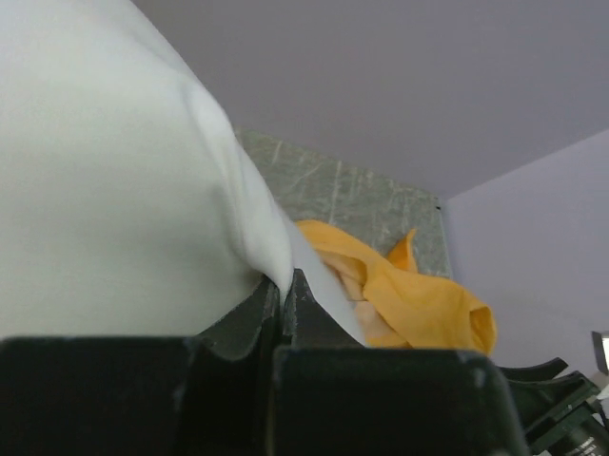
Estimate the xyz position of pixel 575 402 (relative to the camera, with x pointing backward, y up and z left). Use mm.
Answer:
(-336, -157, -249)

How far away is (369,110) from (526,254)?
1.623ft

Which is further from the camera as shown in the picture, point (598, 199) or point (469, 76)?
point (598, 199)

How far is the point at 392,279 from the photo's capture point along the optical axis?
65.7cm

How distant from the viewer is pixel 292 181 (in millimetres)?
703

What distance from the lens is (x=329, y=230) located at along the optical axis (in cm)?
60.5

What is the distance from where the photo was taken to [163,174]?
0.494 feet

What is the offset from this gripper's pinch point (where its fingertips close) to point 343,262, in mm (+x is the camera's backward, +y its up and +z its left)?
(-435, -33, -68)

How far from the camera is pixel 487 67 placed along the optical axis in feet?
1.91

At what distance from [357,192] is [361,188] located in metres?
0.02

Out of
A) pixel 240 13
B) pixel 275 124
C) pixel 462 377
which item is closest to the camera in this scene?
pixel 462 377

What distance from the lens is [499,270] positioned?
872 millimetres

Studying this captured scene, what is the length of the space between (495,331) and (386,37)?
0.50 m

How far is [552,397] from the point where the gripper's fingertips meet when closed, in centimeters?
34.1

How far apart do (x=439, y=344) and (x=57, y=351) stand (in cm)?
64.9

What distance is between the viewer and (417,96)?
0.63 meters

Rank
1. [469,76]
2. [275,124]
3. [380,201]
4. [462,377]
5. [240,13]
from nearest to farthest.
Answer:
[462,377]
[240,13]
[469,76]
[275,124]
[380,201]

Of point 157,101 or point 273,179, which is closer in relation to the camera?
point 157,101

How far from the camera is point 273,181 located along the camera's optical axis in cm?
67.6

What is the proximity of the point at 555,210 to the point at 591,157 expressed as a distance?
12.4 centimetres

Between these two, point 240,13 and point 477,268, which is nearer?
point 240,13

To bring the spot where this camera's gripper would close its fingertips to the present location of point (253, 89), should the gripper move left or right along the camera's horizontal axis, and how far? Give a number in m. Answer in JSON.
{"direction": "left", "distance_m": 0.074}

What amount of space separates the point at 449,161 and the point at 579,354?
46.4 centimetres

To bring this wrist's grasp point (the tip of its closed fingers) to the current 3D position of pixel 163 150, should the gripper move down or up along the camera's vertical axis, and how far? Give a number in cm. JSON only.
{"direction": "up", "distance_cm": 5.0}

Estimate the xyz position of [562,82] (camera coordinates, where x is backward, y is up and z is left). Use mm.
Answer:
(-619, 250, -437)

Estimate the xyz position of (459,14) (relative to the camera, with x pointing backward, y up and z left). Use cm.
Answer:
(-49.3, 28.9, -20.9)

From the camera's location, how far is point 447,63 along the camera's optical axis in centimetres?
56.8
